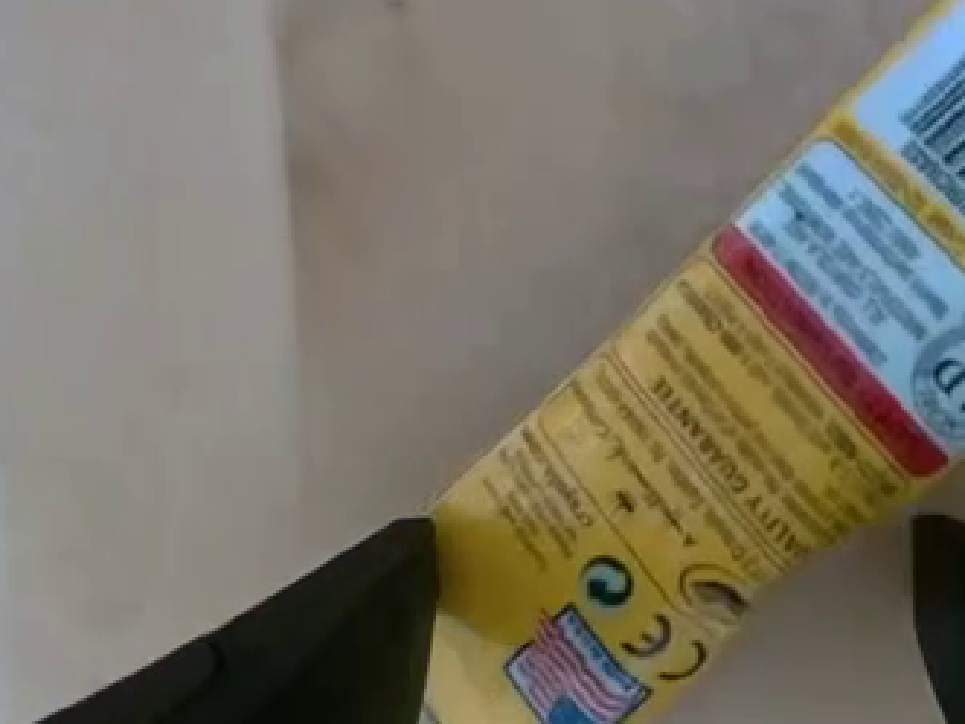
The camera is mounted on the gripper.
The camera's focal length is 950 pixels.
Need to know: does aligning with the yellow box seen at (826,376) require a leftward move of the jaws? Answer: no
